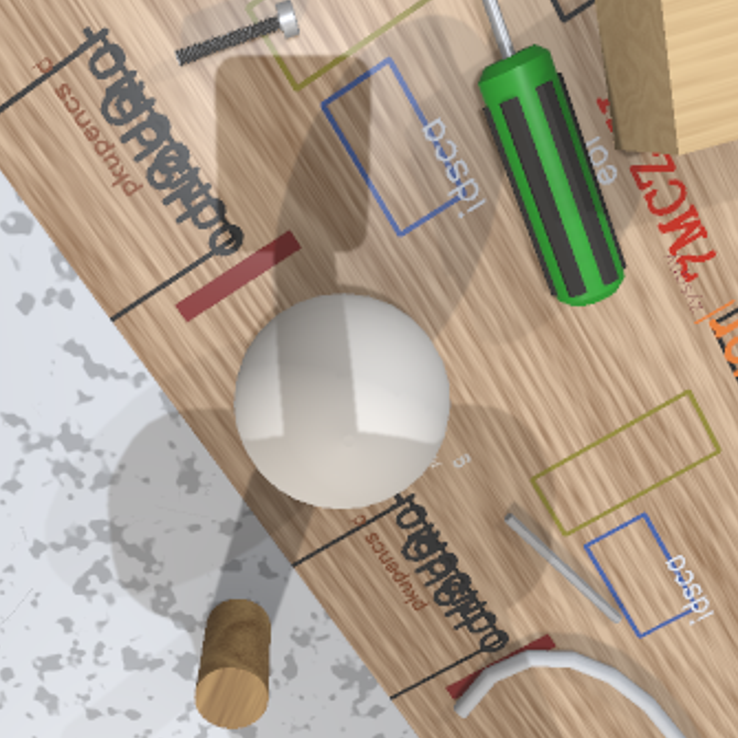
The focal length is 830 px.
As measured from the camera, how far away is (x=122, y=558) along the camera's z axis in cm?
28.6

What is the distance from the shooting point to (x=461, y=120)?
10.02 inches

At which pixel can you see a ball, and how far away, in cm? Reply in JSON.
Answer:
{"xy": [342, 402], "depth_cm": 21.2}

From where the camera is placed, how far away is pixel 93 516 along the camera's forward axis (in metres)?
0.28

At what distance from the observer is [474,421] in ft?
0.93

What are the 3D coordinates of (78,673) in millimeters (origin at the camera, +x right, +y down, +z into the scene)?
(-109, 114, 298)

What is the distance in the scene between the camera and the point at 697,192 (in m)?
0.27

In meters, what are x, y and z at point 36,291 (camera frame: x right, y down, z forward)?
(-0.106, -0.024, 0.257)

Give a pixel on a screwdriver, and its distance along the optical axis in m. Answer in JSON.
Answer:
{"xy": [540, 139], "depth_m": 0.237}

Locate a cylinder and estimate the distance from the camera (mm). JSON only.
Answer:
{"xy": [234, 666], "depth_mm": 258}

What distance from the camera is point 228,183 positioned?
0.25 metres

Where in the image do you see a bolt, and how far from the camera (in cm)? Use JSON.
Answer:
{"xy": [245, 34], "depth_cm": 23.5}

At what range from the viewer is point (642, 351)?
0.28 m

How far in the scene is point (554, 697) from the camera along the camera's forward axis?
0.32 m
